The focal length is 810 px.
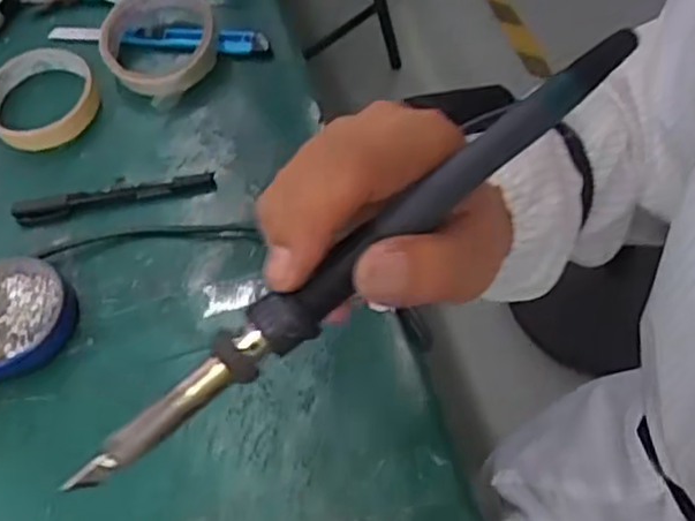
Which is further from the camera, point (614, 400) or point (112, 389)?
point (614, 400)

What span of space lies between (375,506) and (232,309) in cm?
15.0

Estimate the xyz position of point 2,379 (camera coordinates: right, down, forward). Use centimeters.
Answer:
(-20.7, 7.1, 48.6)

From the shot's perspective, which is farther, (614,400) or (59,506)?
(614,400)

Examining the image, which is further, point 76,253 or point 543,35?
point 543,35

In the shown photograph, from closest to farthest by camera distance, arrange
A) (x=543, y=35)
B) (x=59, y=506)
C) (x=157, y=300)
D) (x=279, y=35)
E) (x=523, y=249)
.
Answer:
(x=523, y=249) < (x=59, y=506) < (x=157, y=300) < (x=279, y=35) < (x=543, y=35)

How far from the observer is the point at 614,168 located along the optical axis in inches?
16.07

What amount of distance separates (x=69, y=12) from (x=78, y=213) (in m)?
0.195

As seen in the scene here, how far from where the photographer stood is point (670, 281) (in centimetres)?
39.0

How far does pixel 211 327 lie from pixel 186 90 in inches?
7.68

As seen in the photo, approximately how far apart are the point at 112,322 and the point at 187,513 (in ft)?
0.431

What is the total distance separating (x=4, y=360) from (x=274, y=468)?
0.176 meters

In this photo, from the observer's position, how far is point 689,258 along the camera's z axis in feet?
1.215

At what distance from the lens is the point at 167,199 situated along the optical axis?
54.8 centimetres

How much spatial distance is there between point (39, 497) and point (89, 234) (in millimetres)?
171

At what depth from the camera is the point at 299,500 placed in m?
0.447

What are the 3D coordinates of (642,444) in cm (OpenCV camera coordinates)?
(18.7, 11.6, 50.9)

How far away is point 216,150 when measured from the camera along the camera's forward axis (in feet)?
1.855

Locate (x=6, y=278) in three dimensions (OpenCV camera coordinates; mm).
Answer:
(-218, 11, 518)

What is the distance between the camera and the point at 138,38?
0.615m

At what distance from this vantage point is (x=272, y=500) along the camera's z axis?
0.448 metres

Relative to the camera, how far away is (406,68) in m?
1.583

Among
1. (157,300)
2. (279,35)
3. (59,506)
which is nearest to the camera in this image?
(59,506)
